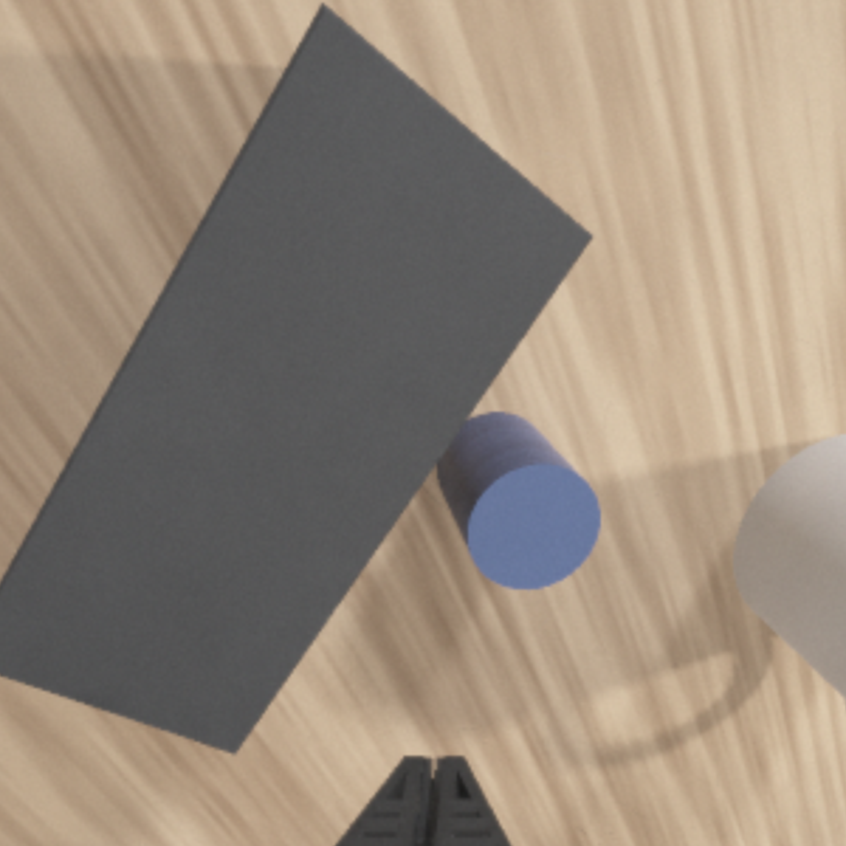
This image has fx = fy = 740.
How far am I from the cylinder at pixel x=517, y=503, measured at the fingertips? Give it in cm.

Approx. 8.0 cm

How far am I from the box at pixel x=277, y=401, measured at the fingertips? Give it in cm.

Approx. 6.5 cm

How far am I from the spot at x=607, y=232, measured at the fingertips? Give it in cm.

Approx. 15.2 cm

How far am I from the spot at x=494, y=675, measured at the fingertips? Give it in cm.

Approx. 14.1 cm

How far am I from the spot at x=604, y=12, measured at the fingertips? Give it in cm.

Approx. 17.9 cm

